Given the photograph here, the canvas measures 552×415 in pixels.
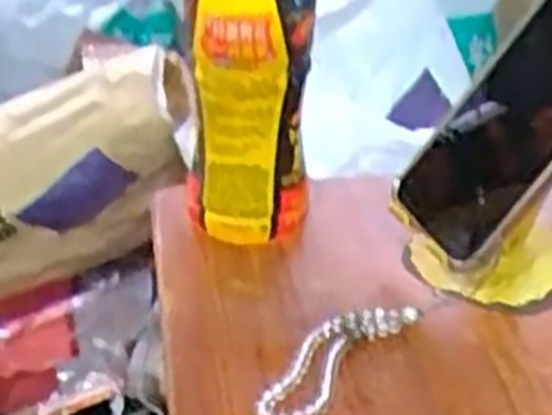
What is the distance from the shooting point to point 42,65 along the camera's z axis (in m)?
1.264

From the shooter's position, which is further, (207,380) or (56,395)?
(56,395)

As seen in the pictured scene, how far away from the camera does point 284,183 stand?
0.567 m

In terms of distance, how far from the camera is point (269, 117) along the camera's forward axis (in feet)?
1.806

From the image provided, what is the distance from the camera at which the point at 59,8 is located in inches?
49.86

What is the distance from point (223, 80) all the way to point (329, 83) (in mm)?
490

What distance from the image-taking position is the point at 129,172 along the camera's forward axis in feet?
2.574

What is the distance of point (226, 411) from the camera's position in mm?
470

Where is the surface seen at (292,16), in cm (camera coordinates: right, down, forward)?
(0.9, -10.0, 54.8)

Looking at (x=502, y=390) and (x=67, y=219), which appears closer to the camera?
(x=502, y=390)

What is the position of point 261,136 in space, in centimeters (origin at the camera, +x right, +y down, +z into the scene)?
(-0.7, -3.8, 55.3)

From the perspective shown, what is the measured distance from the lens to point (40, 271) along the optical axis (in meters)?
0.893

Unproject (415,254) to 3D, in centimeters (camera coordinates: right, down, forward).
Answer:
(7.6, 2.6, 56.4)

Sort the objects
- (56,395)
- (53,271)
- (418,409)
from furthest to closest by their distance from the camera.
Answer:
(53,271) → (56,395) → (418,409)

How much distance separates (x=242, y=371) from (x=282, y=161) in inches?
5.01

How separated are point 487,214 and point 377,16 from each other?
47.7 centimetres

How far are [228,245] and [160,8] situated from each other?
30.81 inches

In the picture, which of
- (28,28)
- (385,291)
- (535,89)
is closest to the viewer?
(385,291)

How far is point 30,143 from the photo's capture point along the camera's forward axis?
2.700 ft

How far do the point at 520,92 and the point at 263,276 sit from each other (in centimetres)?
21.0

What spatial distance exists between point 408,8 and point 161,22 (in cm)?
35.9

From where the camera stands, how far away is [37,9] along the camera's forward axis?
1281 mm
